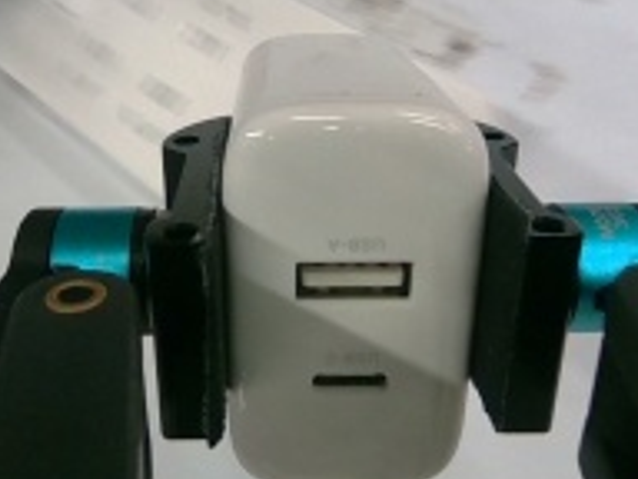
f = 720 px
the depth at the spot at pixel (616, 390) (millimetres)?
77

Work out how far the spot at pixel (609, 440) is from the camera's viewpoint. Answer in millimetres.
78

Tell me if the charger at (357, 294) is nearer to the camera than 50 millimetres. (yes/no)
no

What's the depth to the spot at pixel (101, 191) (millimetres)?
296

